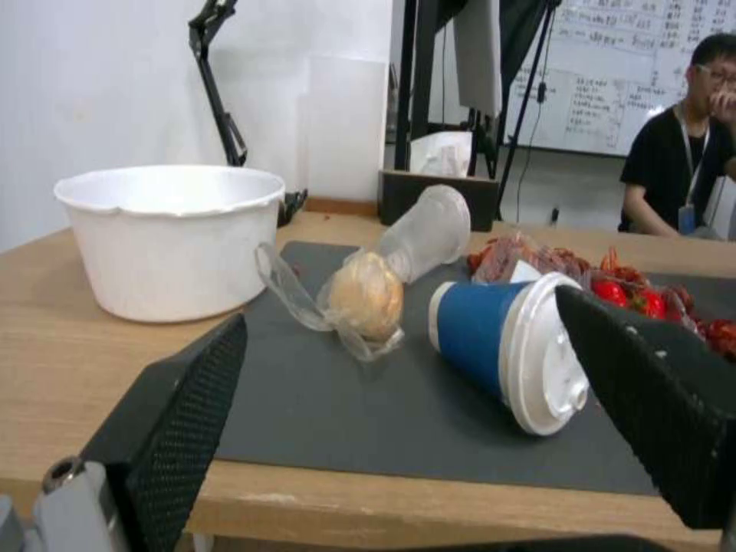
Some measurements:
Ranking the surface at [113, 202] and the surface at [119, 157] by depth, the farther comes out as the surface at [119, 157].
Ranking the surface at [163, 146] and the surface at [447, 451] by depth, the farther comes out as the surface at [163, 146].
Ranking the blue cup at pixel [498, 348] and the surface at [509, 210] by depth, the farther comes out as the surface at [509, 210].
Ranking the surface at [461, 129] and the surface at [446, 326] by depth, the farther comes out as the surface at [461, 129].
